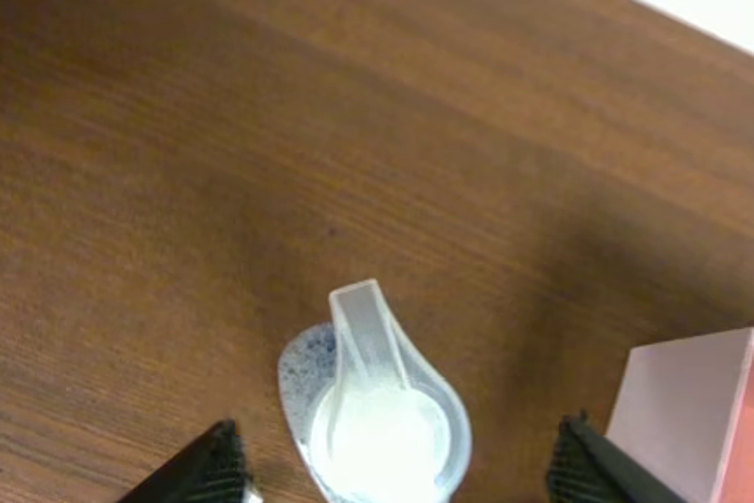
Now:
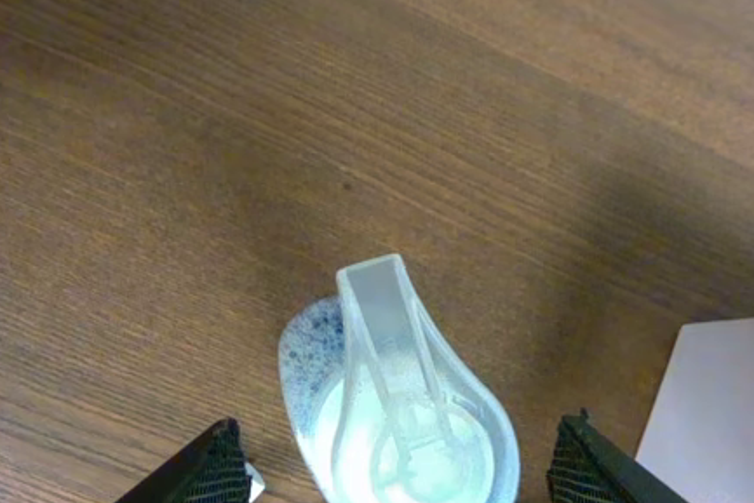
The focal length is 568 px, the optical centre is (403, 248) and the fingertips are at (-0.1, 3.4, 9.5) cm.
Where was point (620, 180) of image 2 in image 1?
[574, 221]
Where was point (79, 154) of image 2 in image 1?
[95, 207]
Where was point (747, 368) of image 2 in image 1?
[682, 380]
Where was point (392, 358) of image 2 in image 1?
[375, 369]
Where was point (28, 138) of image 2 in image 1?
[52, 195]
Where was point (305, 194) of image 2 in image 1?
[295, 238]
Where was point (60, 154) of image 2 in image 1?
[79, 208]
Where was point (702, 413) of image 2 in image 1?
[649, 424]
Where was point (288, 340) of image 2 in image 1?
[286, 359]
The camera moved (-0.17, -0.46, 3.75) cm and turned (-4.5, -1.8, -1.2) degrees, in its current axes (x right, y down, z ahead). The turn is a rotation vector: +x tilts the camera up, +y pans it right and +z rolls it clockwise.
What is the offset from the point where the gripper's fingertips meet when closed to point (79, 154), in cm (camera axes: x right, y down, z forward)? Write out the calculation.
In image 1: (95, 207)
Lens distortion: small
With the camera's turn undone = (95, 207) rotated by (4.5, 1.8, 1.2) degrees = (116, 157)
Shift in x = 116 - 79 = 37 px
Pixels from centre = 116 - 403 = -287 px
Depth = (focal length × move right - pixels from centre × move ahead) / shift = (568 × (-0.17) - (-287) × 3.75) / 37 = (-96.56 - (-1076.25)) / 37 = 979.69 / 37 = 26.5 cm
Right of the camera ≈ -15.2 cm
Down from the camera ≈ -4.5 cm
Offset = (right, down, depth) - fingertips = (-15.2, -4.5, 26.5) - (-0.1, 3.4, 9.5) = (-15.1, -7.9, 17.0) cm
Between the fingers? no
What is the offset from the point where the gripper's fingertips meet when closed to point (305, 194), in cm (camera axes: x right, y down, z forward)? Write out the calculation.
In image 1: (295, 238)
Lens distortion: small
With the camera's turn undone = (295, 238) rotated by (4.5, 1.8, 1.2) degrees = (314, 191)
Shift in x = 314 - 305 = 9 px, too small to triangulate
Estimated depth ≈ 27.9 cm
Right of the camera = (x - centre x) × depth / focal length = (305 - 403) × 27.9 / 568 = -4.8 cm
Down from the camera = (y - centre y) × depth / focal length = (194 - 248) × 27.9 / 568 = -2.7 cm
Offset = (right, down, depth) - fingertips = (-4.8, -2.7, 27.9) - (-0.1, 3.4, 9.5) = (-4.7, -6.1, 18.4) cm
Between the fingers? no
